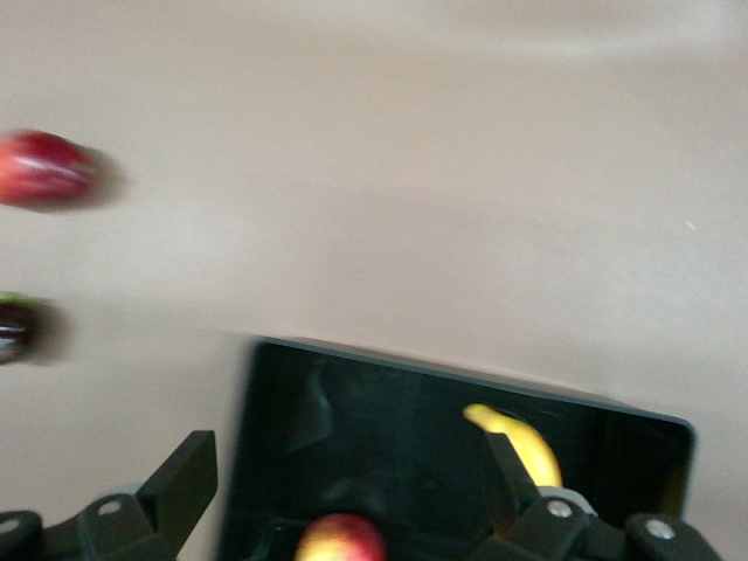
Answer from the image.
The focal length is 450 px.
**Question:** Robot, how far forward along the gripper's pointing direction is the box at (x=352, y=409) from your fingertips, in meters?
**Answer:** 0.247m.

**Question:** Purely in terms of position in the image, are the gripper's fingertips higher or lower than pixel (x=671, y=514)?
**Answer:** Higher.

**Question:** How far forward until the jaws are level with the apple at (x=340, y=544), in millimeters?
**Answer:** 182mm.

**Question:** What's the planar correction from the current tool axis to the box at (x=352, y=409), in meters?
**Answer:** 0.014m to the left, then 0.074m down.

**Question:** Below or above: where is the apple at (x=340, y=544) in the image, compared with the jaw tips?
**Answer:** Below.

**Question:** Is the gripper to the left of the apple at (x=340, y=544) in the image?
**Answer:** No.

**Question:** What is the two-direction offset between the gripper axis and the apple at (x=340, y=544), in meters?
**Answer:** 0.020m to the left, then 0.161m down.

